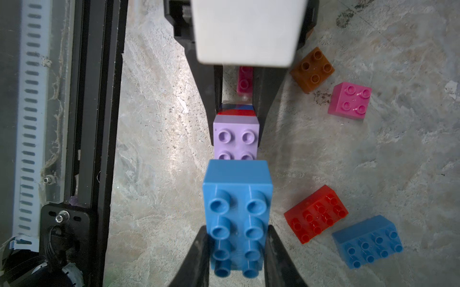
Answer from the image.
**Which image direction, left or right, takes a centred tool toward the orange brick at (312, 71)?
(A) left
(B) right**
(B)

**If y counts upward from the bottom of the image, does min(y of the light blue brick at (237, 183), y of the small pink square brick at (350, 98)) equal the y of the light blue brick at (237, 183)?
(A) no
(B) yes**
(B)

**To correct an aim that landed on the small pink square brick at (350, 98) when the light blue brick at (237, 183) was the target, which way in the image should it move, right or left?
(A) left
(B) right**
(A)

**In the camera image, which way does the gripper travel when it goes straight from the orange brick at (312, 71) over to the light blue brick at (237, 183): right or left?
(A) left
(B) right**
(A)

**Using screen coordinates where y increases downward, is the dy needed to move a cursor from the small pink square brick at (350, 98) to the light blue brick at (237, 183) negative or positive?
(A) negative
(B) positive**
(B)

